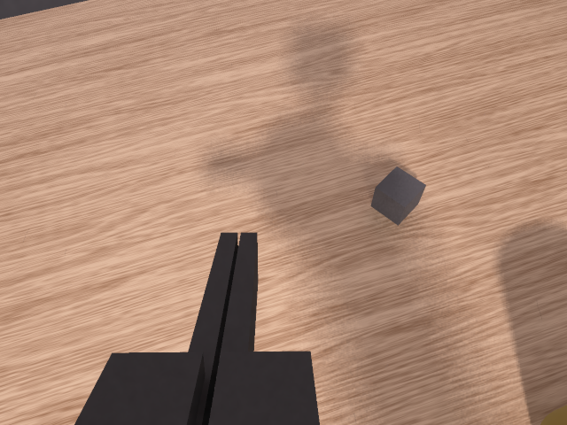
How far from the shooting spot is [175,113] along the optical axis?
359mm

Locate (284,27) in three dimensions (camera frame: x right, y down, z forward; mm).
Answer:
(1, -197, 417)

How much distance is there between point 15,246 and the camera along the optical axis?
29.6 centimetres

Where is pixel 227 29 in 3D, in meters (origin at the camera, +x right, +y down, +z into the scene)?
(-0.060, -0.196, 0.421)

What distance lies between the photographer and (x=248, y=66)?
0.387 metres

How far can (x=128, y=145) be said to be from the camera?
13.47 inches

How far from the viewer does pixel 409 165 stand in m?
0.313

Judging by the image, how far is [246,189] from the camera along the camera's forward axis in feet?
1.018

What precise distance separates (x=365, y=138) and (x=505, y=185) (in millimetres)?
112

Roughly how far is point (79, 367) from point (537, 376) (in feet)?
0.906

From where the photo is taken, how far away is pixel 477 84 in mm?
355

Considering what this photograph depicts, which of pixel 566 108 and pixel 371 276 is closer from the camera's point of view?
pixel 371 276

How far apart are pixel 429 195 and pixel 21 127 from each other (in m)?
0.364

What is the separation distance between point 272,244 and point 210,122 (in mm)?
136

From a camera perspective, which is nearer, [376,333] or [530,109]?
[376,333]

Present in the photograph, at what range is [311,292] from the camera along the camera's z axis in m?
0.263

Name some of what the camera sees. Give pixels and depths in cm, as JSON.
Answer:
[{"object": "block", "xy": [397, 195], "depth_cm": 26.9}]
